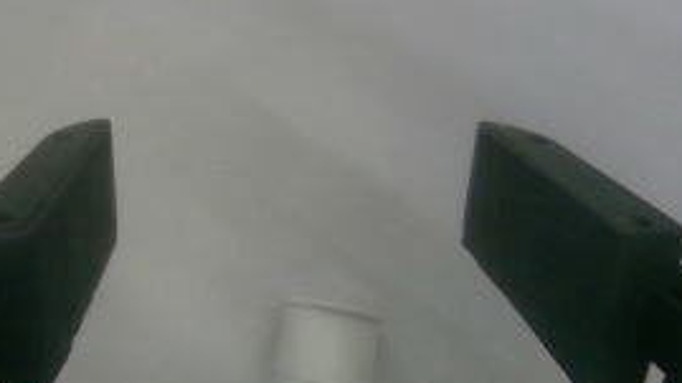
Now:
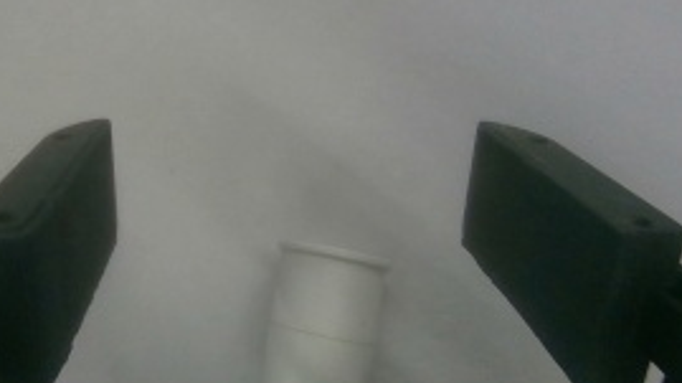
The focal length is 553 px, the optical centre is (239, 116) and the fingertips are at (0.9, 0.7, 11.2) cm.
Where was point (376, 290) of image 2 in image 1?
[372, 340]
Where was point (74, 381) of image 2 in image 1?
out of view
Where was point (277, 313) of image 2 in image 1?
[279, 364]
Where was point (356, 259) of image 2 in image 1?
[352, 313]
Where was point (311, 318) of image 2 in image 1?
[311, 368]
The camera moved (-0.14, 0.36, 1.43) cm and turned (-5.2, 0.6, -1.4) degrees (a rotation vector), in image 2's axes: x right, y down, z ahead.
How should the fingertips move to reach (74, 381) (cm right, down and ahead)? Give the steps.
In image 1: out of view, so can't triangulate
Depth by eye ≈ 14.1 cm
Right of the camera = (x - centre x) * depth / focal length = (74 - 239) * 14.1 / 553 = -4.2 cm
Down from the camera = (y - centre y) * depth / focal length = (381 - 116) * 14.1 / 553 = 6.8 cm
From the fingertips = (right, down, depth) - fingertips = (-4.2, 6.8, 14.1) - (0.9, 0.7, 11.2) = (-5.1, 6.1, 2.9) cm
Would the fingertips close on that exact spot? no
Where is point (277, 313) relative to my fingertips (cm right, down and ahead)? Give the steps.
In image 1: (279, 364)
Lens distortion: small
With the camera's turn undone = (279, 364) rotated by (5.2, -0.6, 1.4) degrees = (267, 307)
Disparity in x = 267 - 277 = -10 px
Pixels from centre = 267 - 239 = 28 px
Depth = (focal length * move right - pixels from centre * move ahead) / disparity = (553 * (-0.14) - 28 * 1.43) / (-10) = (-77.42 - 40.04) / (-10) = -117.46 / (-10) = 11.7 cm
Right of the camera = (x - centre x) * depth / focal length = (277 - 239) * 11.7 / 553 = 0.8 cm
Down from the camera = (y - centre y) * depth / focal length = (313 - 116) * 11.7 / 553 = 4.2 cm
From the fingertips = (right, down, depth) - fingertips = (0.8, 4.2, 11.7) - (0.9, 0.7, 11.2) = (-0.1, 3.5, 0.5) cm
Would the fingertips close on that exact spot? no
